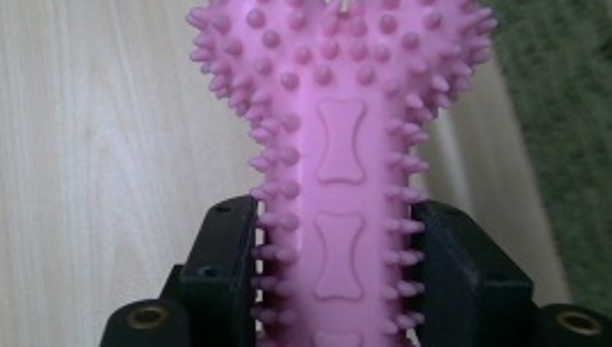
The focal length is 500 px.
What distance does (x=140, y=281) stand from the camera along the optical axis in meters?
0.201

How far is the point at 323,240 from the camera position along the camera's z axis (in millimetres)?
76

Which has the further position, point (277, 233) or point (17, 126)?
point (17, 126)

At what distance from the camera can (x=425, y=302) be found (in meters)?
0.083

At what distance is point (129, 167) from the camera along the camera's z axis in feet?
0.696

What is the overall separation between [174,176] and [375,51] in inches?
5.90

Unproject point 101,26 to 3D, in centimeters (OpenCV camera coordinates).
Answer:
(-9.5, -6.8, 22.8)

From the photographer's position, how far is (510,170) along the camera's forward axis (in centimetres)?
20.8

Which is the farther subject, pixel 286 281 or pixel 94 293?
pixel 94 293

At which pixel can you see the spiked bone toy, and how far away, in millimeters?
[336, 208], 77 millimeters

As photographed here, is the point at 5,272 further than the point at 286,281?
Yes

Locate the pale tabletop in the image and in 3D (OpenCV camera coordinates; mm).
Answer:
[85,154], at (-97, -9, 214)

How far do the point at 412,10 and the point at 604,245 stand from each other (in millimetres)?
132

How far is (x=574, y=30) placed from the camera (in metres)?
0.166

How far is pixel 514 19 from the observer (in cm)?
19.8

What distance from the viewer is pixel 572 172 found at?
0.590 ft

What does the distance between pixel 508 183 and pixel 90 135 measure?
0.179 metres

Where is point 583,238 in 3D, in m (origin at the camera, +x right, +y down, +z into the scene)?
(0.098, 0.023, 0.179)

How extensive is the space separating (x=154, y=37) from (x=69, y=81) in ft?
0.142
